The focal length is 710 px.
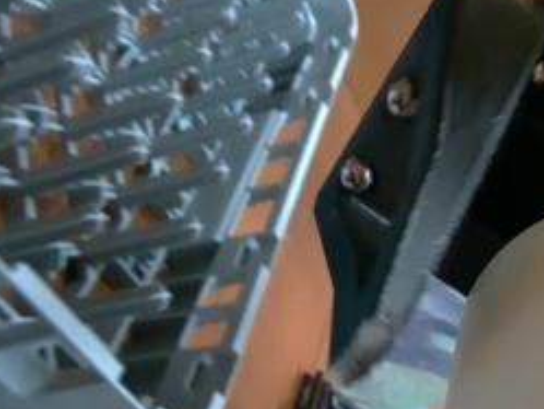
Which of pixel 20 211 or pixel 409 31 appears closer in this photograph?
pixel 20 211

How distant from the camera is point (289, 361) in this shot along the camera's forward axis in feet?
2.12

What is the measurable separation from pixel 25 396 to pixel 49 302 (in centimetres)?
6.4

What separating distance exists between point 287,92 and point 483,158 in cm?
50.8

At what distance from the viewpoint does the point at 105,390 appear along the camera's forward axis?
0.32 metres

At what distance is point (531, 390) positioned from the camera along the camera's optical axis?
7.5cm

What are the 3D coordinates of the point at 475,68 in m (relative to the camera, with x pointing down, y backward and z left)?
(-0.023, -0.119, -0.035)

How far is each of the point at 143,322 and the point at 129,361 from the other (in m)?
0.03

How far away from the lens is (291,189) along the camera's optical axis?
1.658 feet

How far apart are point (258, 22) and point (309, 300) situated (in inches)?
10.28

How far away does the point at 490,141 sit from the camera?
11.4 cm

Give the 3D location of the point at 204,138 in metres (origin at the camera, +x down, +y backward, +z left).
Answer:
(-0.043, -0.504, 0.042)

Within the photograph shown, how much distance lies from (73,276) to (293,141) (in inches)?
7.63

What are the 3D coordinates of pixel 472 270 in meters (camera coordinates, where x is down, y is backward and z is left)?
(0.016, -0.165, -0.048)

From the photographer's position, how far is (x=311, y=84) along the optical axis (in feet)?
2.03

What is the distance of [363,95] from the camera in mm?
903

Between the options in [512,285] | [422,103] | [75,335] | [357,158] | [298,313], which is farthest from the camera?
[298,313]

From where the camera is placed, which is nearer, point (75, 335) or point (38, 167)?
point (75, 335)

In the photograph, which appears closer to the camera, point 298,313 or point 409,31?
point 298,313

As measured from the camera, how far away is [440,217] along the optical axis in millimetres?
108

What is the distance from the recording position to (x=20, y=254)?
0.41m

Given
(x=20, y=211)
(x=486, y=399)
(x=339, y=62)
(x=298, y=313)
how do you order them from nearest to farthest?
(x=486, y=399) < (x=20, y=211) < (x=339, y=62) < (x=298, y=313)

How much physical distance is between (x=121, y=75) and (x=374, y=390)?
1.284 feet
